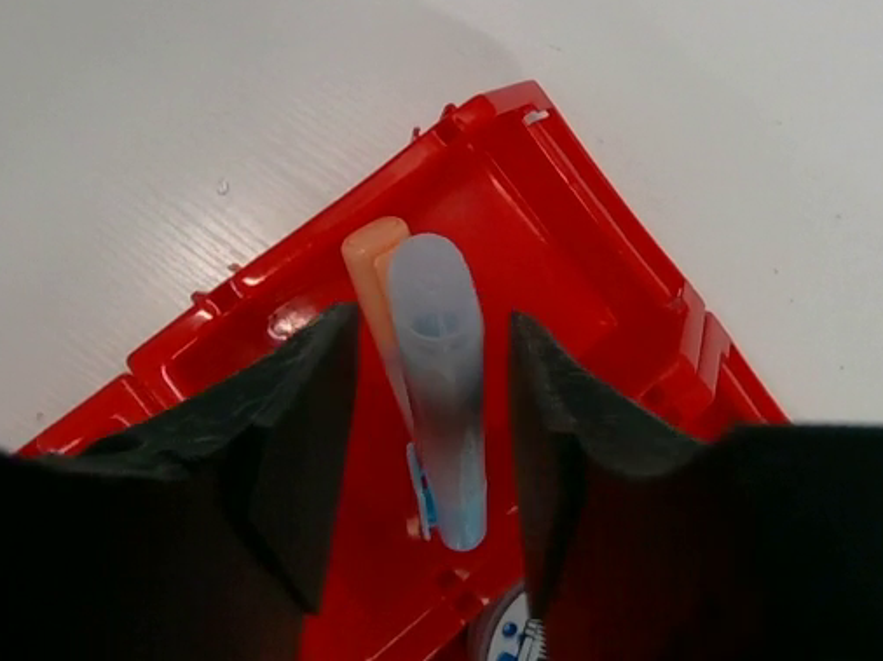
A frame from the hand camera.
Operator: How distant is the red tray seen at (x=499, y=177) from the gripper fingertips? (Unit: centimeters) Digits only.
Robot: 16.1
